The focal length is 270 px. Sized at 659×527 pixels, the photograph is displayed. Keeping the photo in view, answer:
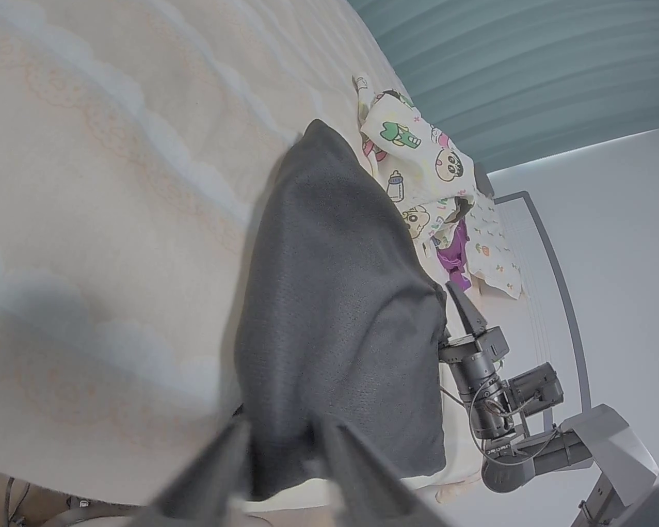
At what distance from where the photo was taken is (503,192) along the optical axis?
5.284 feet

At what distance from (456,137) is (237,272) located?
199.5 centimetres

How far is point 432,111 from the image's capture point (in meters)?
1.542

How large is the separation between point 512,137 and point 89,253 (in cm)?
215.6

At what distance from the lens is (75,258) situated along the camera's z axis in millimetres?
57

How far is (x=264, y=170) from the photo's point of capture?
0.459 ft

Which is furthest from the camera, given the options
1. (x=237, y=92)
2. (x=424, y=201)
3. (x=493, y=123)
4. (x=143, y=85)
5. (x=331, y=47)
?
(x=493, y=123)

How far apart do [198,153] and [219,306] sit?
0.067 metres

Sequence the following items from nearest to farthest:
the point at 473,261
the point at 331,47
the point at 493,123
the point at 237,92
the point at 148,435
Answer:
1. the point at 148,435
2. the point at 237,92
3. the point at 331,47
4. the point at 473,261
5. the point at 493,123

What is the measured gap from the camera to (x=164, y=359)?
0.243ft

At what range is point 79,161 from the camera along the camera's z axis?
6.1 centimetres

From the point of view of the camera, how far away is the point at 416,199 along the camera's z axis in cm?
28.3

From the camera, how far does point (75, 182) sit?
0.060 metres

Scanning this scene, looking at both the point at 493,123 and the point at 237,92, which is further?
the point at 493,123

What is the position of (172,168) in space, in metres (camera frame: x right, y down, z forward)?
(-0.061, -0.039, 0.092)

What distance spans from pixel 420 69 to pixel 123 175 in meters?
1.765

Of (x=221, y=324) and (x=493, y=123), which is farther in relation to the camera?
(x=493, y=123)

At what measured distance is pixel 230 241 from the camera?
109 mm

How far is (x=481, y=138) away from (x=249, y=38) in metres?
1.954

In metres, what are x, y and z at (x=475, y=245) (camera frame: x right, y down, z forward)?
(0.631, -0.083, 1.110)

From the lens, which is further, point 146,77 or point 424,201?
point 424,201

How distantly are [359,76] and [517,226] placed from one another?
1.475m

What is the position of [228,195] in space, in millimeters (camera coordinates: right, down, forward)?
(-45, -31, 114)
